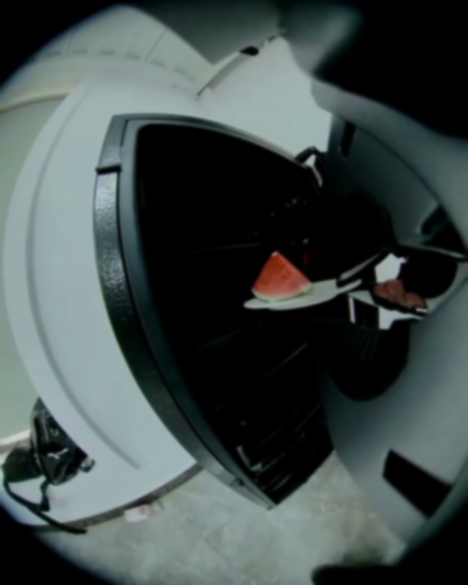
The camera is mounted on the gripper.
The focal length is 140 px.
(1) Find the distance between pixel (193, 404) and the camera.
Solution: approx. 9.7 cm
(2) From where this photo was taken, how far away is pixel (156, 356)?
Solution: approx. 8.6 cm
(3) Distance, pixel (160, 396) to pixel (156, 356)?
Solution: approx. 3.4 cm
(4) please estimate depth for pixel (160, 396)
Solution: approx. 8.3 cm
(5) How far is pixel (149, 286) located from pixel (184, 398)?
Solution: approx. 9.2 cm
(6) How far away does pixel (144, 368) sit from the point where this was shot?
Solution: approx. 8.1 cm
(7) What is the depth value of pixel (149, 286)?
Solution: approx. 8.8 cm
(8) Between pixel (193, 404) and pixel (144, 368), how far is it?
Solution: approx. 5.3 cm
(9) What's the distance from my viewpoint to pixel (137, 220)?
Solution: approx. 8.3 cm
